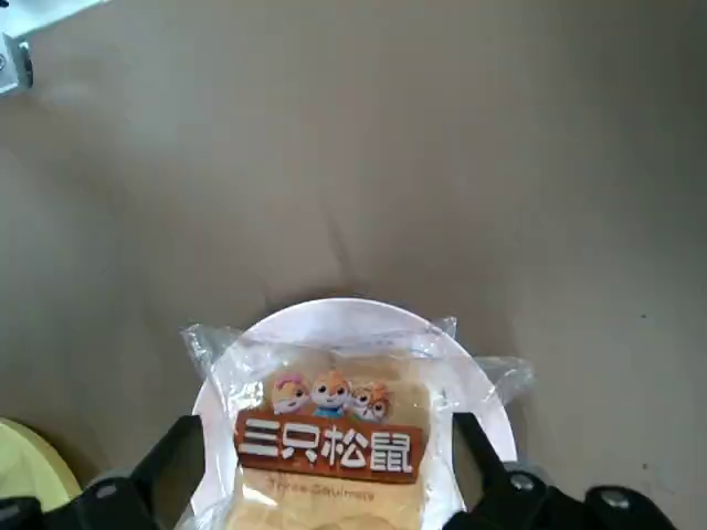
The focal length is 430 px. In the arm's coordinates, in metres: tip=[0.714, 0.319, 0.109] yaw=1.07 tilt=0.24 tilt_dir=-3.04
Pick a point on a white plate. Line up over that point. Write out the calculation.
White plate: pixel (330, 315)
Going straight down, the gripper lands at: (337, 408)
Error right in the image: about -0.018 m
Error up in the image: about 0.035 m
Image right, in the arm's axes = (cos(yaw), sin(yaw)) = (cos(1.07), sin(1.07)) = (0.480, 0.877)
Image up, in the arm's axes = (-sin(yaw), cos(yaw)) = (-0.877, 0.480)
Move = error right * image right + error up * image up = -0.018 * (0.480, 0.877) + 0.035 * (-0.877, 0.480) = (-0.039, 0.001) m
Target = tip + move = (0.714, 0.319) + (-0.039, 0.001) = (0.675, 0.320) m
Distance to move = sqrt((-0.039)^2 + 0.001^2) = 0.039 m
Already lined up (within 0.02 m)? 0.039 >= 0.02, so no
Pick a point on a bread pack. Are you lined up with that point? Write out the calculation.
Bread pack: pixel (330, 442)
Going straight down, the gripper lands at: (337, 408)
Error right in the image: about -0.002 m
Error up in the image: about -0.011 m
Image right, in the arm's axes = (cos(yaw), sin(yaw)) = (cos(1.07), sin(1.07)) = (0.480, 0.877)
Image up, in the arm's axes = (-sin(yaw), cos(yaw)) = (-0.877, 0.480)
Move = error right * image right + error up * image up = -0.002 * (0.480, 0.877) + (-0.011) * (-0.877, 0.480) = (0.009, -0.007) m
Target = tip + move = (0.714, 0.319) + (0.009, -0.007) = (0.723, 0.312) m
Distance to move = sqrt(0.009^2 + (-0.007)^2) = 0.011 m
Lined up (within 0.02 m)? 0.011 < 0.02, so yes
